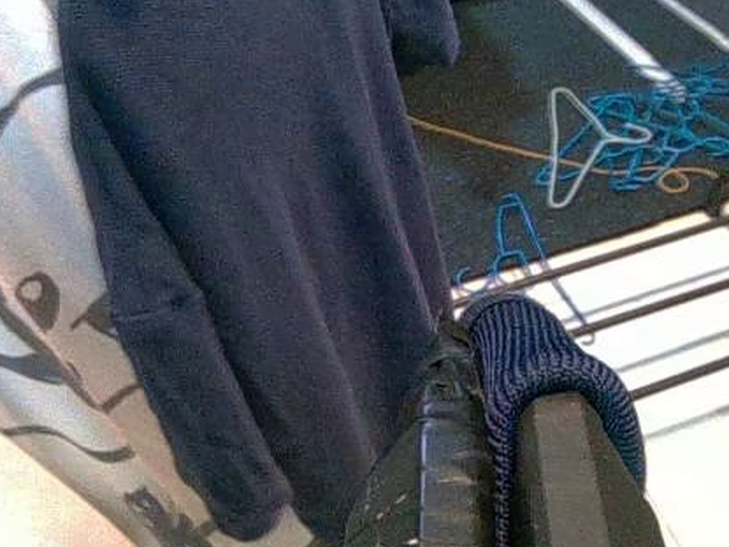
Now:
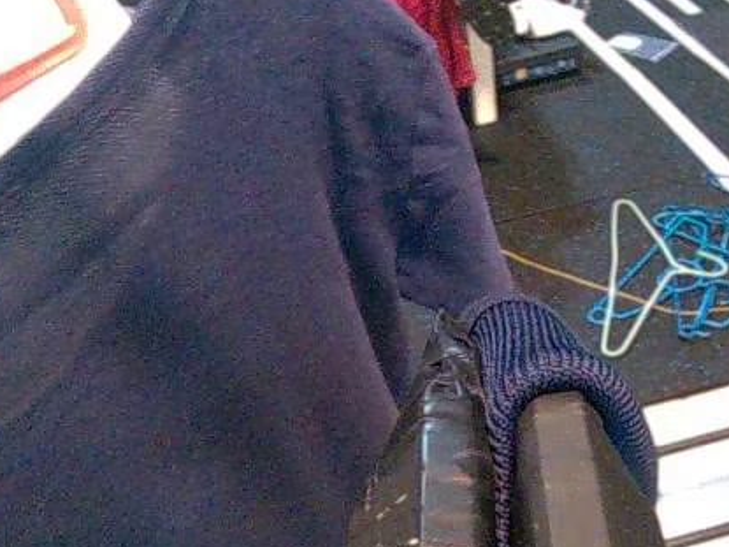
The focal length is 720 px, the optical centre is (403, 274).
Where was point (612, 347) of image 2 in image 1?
[557, 200]
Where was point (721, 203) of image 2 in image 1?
[643, 87]
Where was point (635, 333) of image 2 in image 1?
[575, 189]
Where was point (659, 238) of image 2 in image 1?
[593, 116]
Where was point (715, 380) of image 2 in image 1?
[645, 221]
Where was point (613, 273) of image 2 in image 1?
[555, 145]
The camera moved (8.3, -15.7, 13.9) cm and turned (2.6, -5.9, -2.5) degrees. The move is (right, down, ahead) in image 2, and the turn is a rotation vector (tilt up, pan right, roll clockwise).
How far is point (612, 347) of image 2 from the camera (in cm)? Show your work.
Same point in image 1: (557, 200)
Lens distortion: small
With the camera's turn undone = (557, 200) rotated by (-2.6, 5.9, 2.5) degrees = (638, 240)
Shift in y = 240 − 347 = -107 px
Pixels from centre = 240 − 274 = -34 px
Depth = (focal length × move down − pixels from centre × move ahead) ÷ shift = (720 × (-15.7) − (-34) × 13.9) ÷ (-107) = (-11304 − (-472.6)) ÷ (-107) = -10831.4 ÷ (-107) = 101.2 cm
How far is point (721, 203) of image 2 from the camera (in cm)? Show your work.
Same point in image 1: (643, 87)
Lens distortion: small
With the camera's turn undone = (643, 87) rotated by (-2.6, 5.9, 2.5) degrees = (733, 127)
Shift in y = 127 − 203 = -76 px
Pixels from centre = 127 − 274 = -147 px
Depth = (focal length × move down − pixels from centre × move ahead) ÷ shift = (720 × (-15.7) − (-147) × 13.9) ÷ (-76) = (-11304 − (-2043.3)) ÷ (-76) = -9260.7 ÷ (-76) = 121.9 cm
